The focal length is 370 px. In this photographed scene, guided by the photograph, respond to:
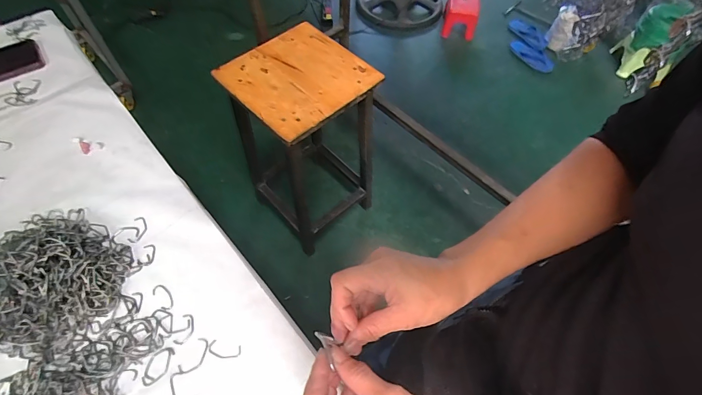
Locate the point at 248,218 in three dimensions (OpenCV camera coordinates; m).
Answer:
(-0.396, 0.080, 1.417)

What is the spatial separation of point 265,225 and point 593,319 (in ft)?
4.14

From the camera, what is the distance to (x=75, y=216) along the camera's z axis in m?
0.48

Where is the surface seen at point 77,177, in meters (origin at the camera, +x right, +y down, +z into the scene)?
(-0.386, -0.028, 0.517)

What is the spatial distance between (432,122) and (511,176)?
461mm

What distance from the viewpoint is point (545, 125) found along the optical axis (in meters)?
1.81

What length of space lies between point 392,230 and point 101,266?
1074mm

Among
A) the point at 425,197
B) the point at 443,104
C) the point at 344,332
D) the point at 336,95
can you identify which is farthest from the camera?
the point at 443,104

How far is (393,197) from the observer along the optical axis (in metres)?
1.47

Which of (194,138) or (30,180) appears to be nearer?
(30,180)

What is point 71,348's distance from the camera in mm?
400

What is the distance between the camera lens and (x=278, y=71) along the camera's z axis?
0.88 metres

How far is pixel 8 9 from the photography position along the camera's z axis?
1.45 m

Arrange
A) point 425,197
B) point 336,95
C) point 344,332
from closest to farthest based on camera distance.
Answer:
point 344,332 → point 336,95 → point 425,197

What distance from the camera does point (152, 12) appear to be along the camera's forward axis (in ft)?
5.80

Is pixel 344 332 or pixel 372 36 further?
pixel 372 36

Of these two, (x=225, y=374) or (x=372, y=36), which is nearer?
(x=225, y=374)

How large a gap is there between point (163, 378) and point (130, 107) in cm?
149.2

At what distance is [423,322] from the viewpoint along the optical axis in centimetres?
29.2

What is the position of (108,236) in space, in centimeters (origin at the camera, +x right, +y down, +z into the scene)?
(-31.3, 5.1, 47.1)

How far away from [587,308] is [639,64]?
207.8cm

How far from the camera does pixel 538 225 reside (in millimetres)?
309

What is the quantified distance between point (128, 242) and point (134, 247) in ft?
0.04
